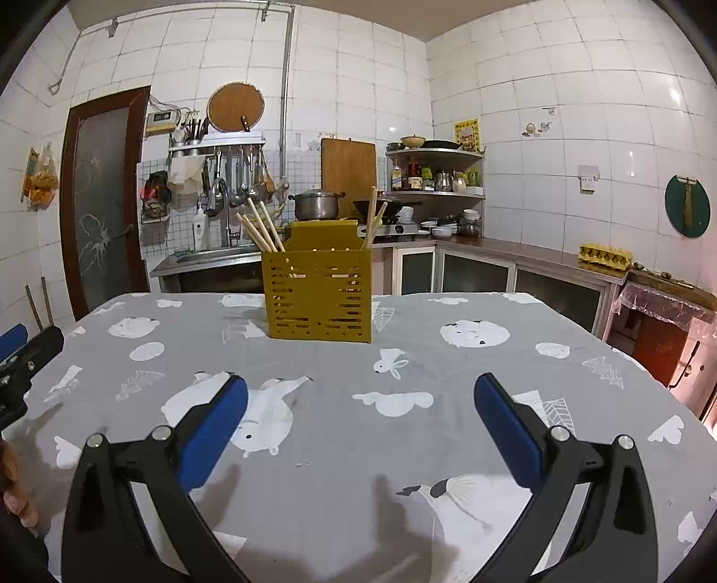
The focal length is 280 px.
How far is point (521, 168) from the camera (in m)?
1.52
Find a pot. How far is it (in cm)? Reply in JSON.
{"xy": [317, 203], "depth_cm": 139.0}
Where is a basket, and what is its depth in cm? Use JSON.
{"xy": [317, 286], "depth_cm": 37.1}
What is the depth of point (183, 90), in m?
1.10
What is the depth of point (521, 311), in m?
0.48
